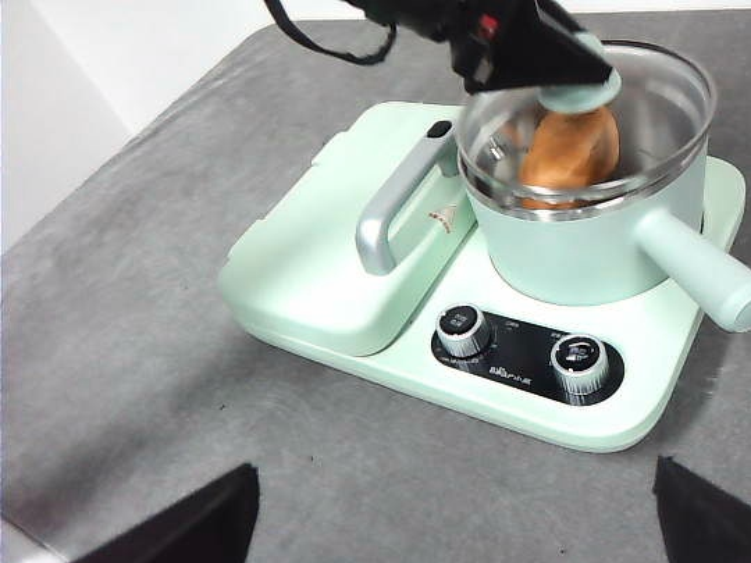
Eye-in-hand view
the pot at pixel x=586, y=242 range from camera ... 376 millimetres
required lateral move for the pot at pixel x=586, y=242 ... right
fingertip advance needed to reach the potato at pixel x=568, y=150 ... 314 millimetres
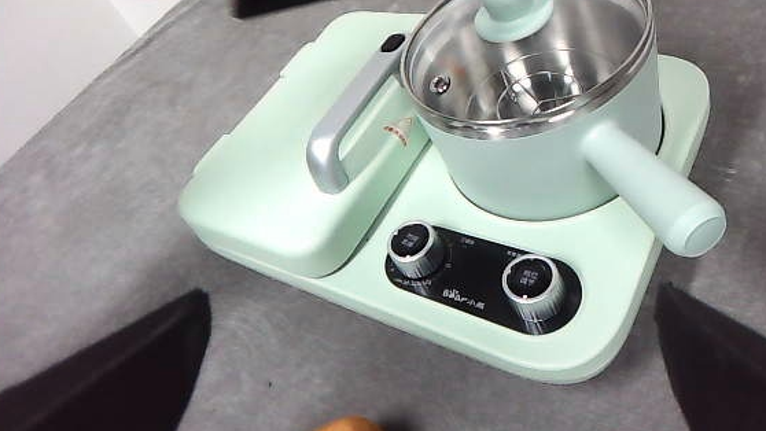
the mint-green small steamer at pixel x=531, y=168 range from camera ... 360 millimetres
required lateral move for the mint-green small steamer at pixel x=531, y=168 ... right
